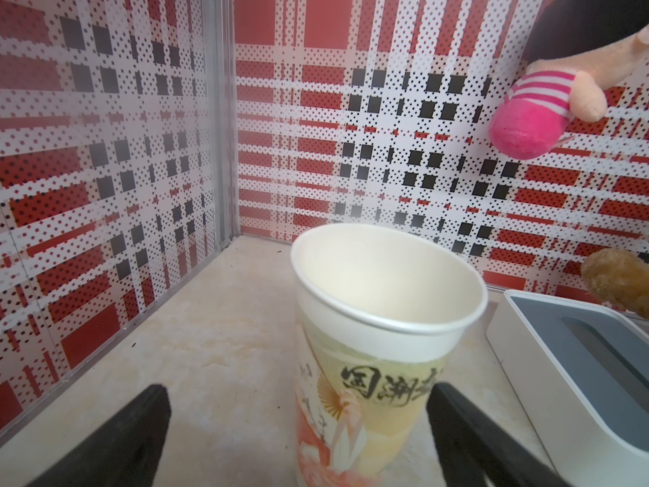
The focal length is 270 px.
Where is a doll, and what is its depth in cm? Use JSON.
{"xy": [590, 41], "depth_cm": 27.9}
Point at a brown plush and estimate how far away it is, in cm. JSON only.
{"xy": [623, 281], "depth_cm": 34.2}
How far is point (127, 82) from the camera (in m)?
0.314
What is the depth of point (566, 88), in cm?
28.8
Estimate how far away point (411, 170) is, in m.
0.465
